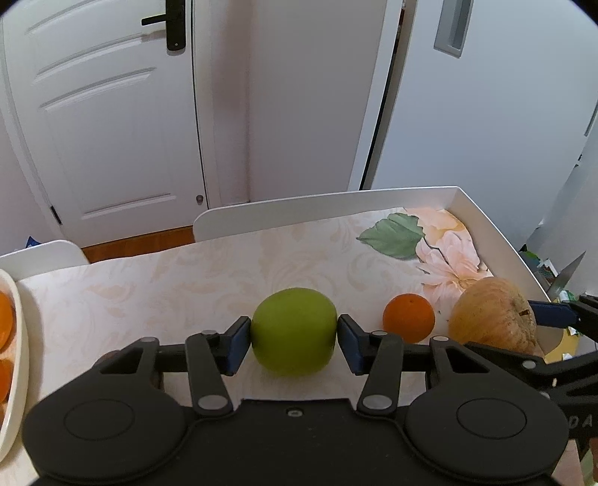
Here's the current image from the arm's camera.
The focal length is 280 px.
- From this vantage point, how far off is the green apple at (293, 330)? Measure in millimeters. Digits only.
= 129
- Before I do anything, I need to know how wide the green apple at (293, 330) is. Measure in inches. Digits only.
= 1.7
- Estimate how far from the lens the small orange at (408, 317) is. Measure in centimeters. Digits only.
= 16.8
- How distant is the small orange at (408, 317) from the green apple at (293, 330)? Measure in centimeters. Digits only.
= 8.4
